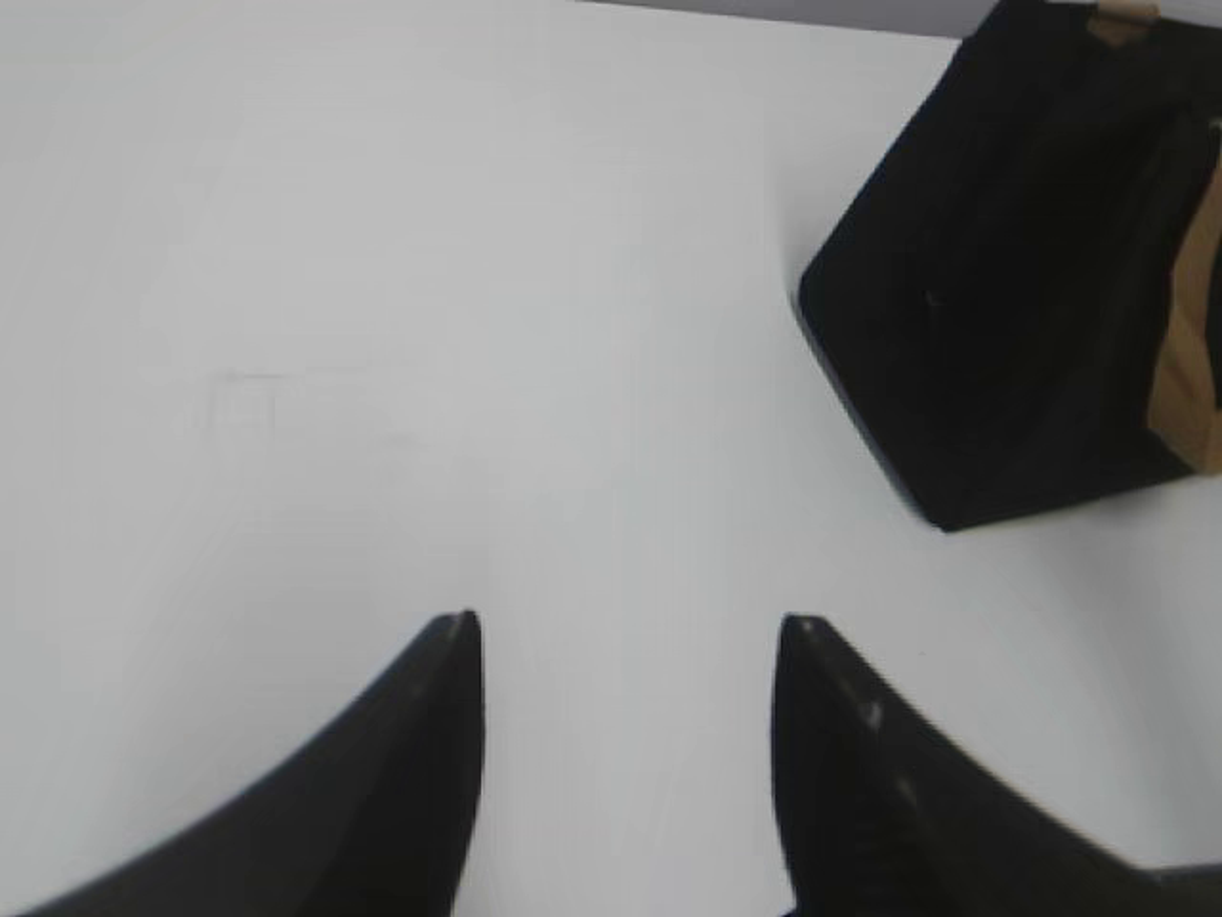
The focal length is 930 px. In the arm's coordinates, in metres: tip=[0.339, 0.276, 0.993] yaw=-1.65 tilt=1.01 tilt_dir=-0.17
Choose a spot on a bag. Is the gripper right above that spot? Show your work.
Bag: pixel (1012, 306)
Spot straight below the gripper: below the image
Gap right in the image ≈ 0.171 m
Gap up in the image ≈ 0.216 m
Image right, in the arm's axes = (cos(yaw), sin(yaw)) = (cos(-1.65), sin(-1.65)) = (-0.079, -0.997)
Image up, in the arm's axes = (-sin(yaw), cos(yaw)) = (0.997, -0.079)
Move = gap right × image right + gap up × image up = 0.171 × (-0.079, -0.997) + 0.216 × (0.997, -0.079) = (0.202, -0.188) m
Goal = tip + move = (0.339, 0.276) + (0.202, -0.188) = (0.541, 0.088) m
Distance to move = √(0.202² + (-0.188)²) = 0.276 m
Lined up (within 0.02 m)? 0.276 ≥ 0.02, so no
